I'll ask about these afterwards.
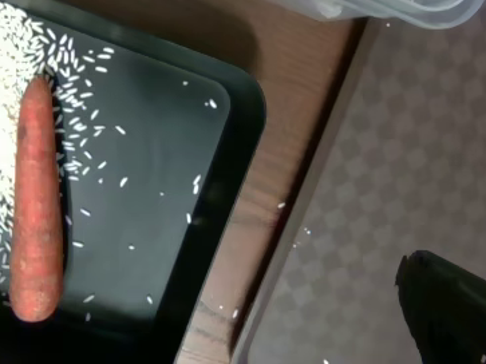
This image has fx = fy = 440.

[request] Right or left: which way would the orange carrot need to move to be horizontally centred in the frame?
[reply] right
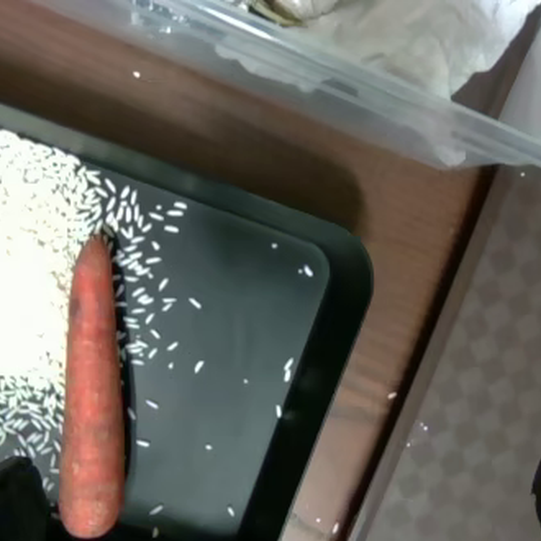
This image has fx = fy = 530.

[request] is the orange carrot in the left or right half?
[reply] left
